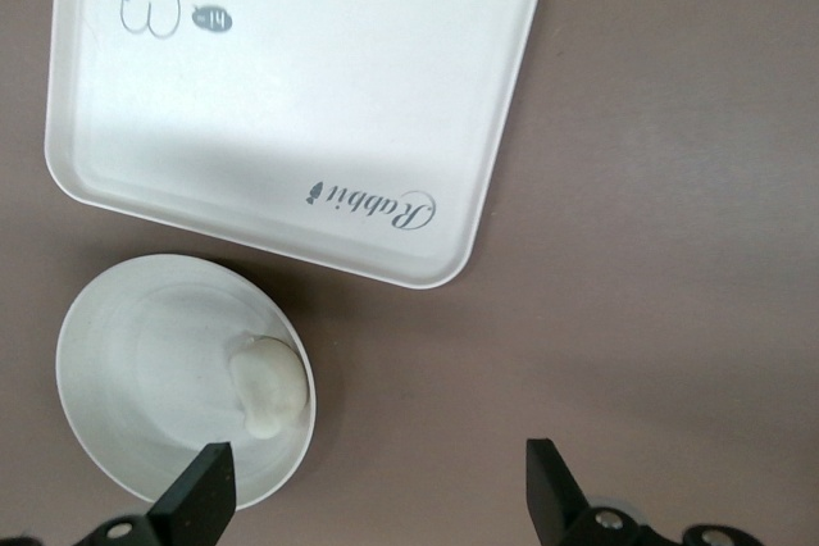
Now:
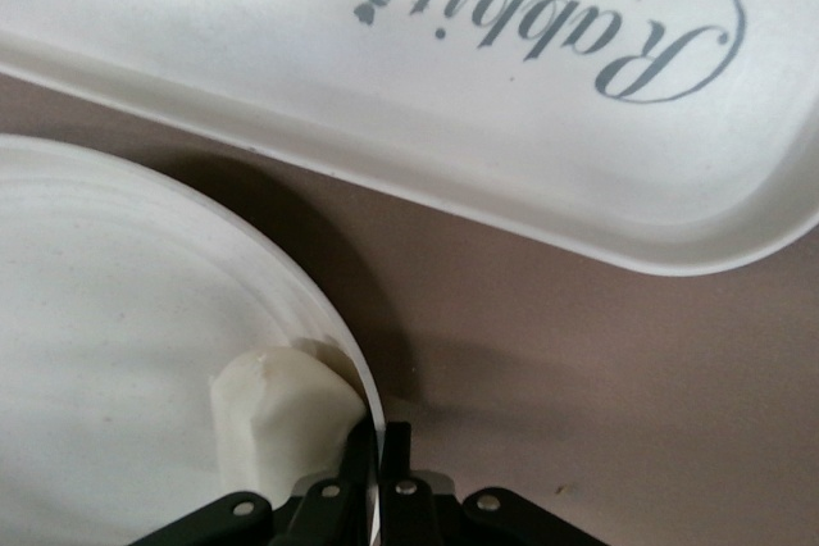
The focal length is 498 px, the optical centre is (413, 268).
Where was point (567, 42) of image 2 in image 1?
[380, 210]
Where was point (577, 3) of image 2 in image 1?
[382, 197]
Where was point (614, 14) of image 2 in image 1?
[394, 201]
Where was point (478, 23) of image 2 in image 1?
[350, 204]
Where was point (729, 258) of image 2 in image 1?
[440, 281]
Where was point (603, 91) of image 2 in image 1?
[394, 225]
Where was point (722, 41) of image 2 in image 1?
[429, 209]
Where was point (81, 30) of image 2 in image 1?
[194, 204]
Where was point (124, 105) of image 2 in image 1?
[214, 234]
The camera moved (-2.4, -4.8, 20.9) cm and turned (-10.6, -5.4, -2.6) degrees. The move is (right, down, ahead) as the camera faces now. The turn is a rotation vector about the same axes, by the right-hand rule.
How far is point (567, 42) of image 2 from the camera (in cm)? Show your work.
In image 1: (380, 210)
Lens distortion: small
Corrected for the turn = (380, 210) rotated by (10.6, 5.4, 2.6) degrees = (432, 113)
Parallax in x = 432 - 567 = -135 px
Pixels from centre = 432 - 413 = 19 px
Depth = (focal length * move right - pixels from centre * move ahead) / parallax = (498 * (-2.4) - 19 * 20.9) / (-135) = (-1195.2 - 397.1) / (-135) = -1592.3 / (-135) = 11.8 cm
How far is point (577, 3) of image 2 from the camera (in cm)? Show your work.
In image 1: (382, 197)
Lens distortion: small
Corrected for the turn = (382, 197) rotated by (10.6, 5.4, 2.6) degrees = (434, 99)
Parallax in x = 434 - 577 = -143 px
Pixels from centre = 434 - 413 = 21 px
Depth = (focal length * move right - pixels from centre * move ahead) / parallax = (498 * (-2.4) - 21 * 20.9) / (-143) = (-1195.2 - 438.9) / (-143) = -1634.1 / (-143) = 11.4 cm
